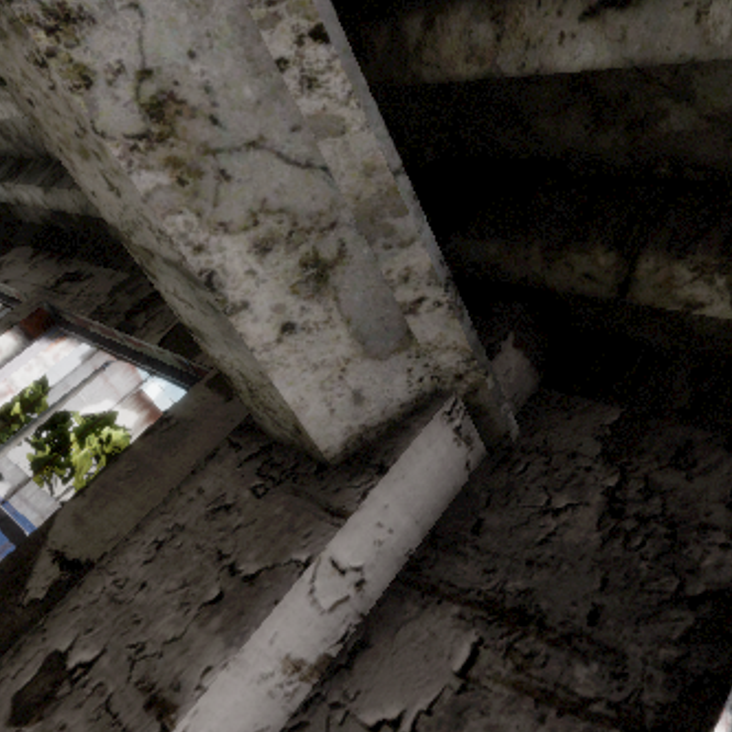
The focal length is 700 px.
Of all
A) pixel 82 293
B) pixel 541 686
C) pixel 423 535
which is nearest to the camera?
pixel 541 686

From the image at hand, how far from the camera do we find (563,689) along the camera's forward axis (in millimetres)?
1325

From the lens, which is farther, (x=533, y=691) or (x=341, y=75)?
(x=533, y=691)

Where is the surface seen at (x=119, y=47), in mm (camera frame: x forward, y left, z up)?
(1128, 384, 508)

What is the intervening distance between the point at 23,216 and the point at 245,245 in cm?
449

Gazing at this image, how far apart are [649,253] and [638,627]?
72 cm

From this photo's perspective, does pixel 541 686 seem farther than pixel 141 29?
Yes

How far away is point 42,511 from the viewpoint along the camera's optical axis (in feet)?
138

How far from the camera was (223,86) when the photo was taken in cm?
121

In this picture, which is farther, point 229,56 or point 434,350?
point 434,350

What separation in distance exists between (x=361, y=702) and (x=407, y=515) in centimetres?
39

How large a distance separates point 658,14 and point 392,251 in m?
0.68

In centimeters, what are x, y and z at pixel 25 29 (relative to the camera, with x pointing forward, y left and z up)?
(108, 50, 51)

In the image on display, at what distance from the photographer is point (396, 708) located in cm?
145

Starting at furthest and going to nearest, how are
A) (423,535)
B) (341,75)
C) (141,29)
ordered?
(423,535) > (341,75) > (141,29)

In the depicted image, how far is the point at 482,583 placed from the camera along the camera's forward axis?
5.12 feet

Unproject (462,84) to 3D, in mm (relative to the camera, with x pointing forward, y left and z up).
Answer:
(1543, -224, 646)

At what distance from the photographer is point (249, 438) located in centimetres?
190

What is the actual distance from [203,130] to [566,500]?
110 cm

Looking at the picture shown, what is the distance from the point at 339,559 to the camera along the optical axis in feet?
5.08

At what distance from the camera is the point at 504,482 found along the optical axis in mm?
1731

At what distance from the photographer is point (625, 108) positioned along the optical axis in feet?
4.26

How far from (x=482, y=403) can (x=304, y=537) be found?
0.52 m
